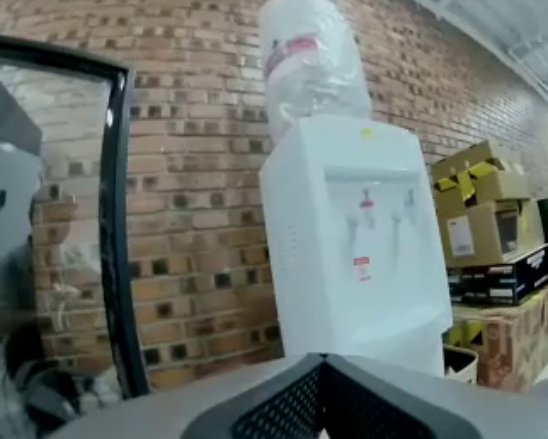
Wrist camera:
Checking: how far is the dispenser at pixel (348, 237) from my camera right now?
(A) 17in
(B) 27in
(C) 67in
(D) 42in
A
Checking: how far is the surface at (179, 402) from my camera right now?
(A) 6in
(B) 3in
B
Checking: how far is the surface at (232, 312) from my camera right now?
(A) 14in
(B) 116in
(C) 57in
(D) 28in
D
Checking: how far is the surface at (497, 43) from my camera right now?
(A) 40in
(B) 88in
B
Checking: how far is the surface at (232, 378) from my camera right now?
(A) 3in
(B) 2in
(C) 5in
A
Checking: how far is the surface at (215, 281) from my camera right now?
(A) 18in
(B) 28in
B
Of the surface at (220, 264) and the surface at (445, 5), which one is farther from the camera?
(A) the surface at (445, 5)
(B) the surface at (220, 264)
A
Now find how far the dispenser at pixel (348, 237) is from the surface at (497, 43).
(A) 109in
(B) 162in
B
